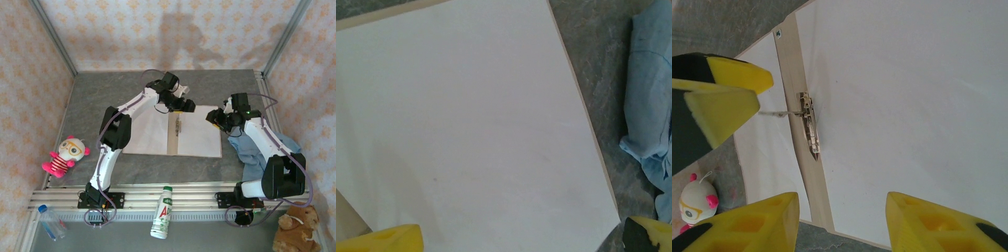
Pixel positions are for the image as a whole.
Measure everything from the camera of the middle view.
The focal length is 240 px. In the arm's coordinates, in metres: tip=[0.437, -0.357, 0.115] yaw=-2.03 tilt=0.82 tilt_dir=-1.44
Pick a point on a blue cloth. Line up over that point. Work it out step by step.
Blue cloth: pixel (664, 113)
Going straight down, the gripper lands at: (432, 187)
Error right in the picture: about 0.259 m
Error up in the picture: about 0.054 m
Picture right, in the arm's axes = (cos(yaw), sin(yaw)) = (cos(-2.03), sin(-2.03)) = (-0.443, -0.896)
Picture up, in the arm's axes = (-sin(yaw), cos(yaw)) = (0.896, -0.443)
Move = error right * picture right + error up * picture up = 0.259 * (-0.443, -0.896) + 0.054 * (0.896, -0.443) = (-0.066, -0.256) m
Target = tip + move = (0.437, -0.357) + (-0.066, -0.256) = (0.371, -0.613) m
Distance to move = sqrt((-0.066)^2 + (-0.256)^2) = 0.264 m
Already lined up (within 0.02 m)? 0.264 >= 0.02, so no
